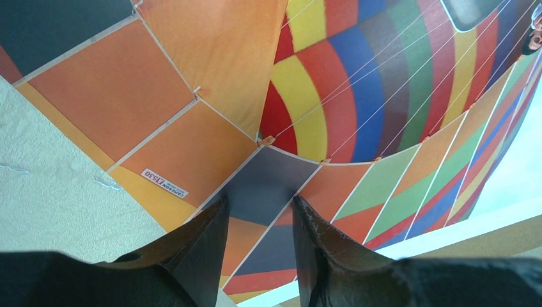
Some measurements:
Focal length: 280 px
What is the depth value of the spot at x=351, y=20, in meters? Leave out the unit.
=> 0.102
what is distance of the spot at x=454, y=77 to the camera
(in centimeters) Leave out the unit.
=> 11.5
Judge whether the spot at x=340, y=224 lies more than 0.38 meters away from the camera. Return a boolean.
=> False
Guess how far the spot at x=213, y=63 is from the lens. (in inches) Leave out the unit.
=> 4.3
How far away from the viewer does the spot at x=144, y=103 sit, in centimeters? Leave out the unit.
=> 11.9
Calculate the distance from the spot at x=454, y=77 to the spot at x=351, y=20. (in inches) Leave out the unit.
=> 2.0
